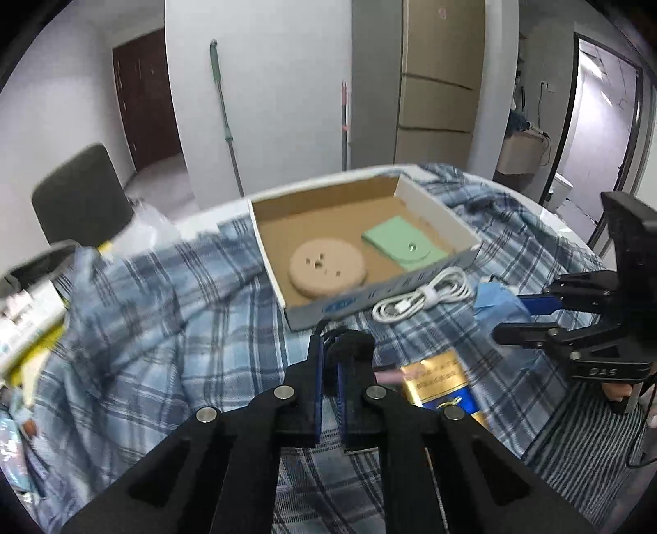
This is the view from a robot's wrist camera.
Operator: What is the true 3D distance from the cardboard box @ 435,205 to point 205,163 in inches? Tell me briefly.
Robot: The 3D distance between the cardboard box @ 435,205 and point 205,163 comes to 48.5 inches.
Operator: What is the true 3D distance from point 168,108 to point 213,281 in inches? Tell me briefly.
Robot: The 3D distance between point 168,108 and point 213,281 comes to 149.1 inches.
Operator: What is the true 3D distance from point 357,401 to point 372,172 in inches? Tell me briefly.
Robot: The 3D distance between point 357,401 and point 372,172 comes to 19.3 inches.
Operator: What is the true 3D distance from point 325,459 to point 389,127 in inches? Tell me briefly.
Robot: The 3D distance between point 325,459 and point 389,127 comes to 47.3 inches.
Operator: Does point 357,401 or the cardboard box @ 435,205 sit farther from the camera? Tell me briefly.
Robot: Depth comparison of point 357,401 and the cardboard box @ 435,205: the farther is the cardboard box @ 435,205.
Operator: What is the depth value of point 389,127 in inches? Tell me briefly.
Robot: In this image, the depth of point 389,127 is roughly 38.7 inches.
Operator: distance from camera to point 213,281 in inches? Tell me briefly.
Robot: The depth of point 213,281 is 9.6 inches.
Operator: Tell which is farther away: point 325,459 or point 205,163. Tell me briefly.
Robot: Between point 325,459 and point 205,163, the greater distance from the camera belongs to point 205,163.
